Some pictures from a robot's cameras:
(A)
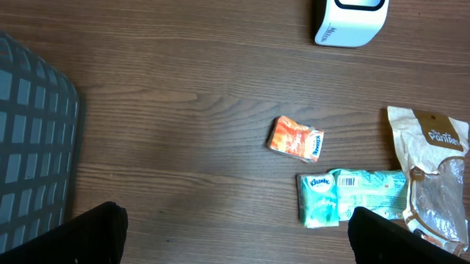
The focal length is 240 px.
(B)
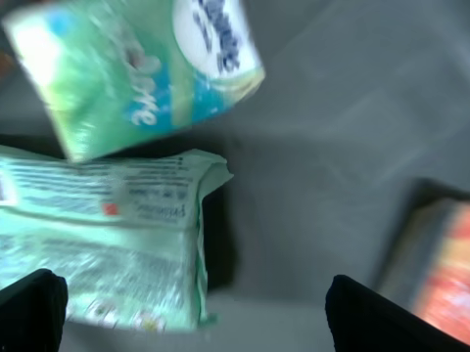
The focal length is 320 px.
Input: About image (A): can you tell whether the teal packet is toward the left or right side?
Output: right
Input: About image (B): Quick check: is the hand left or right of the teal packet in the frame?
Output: right
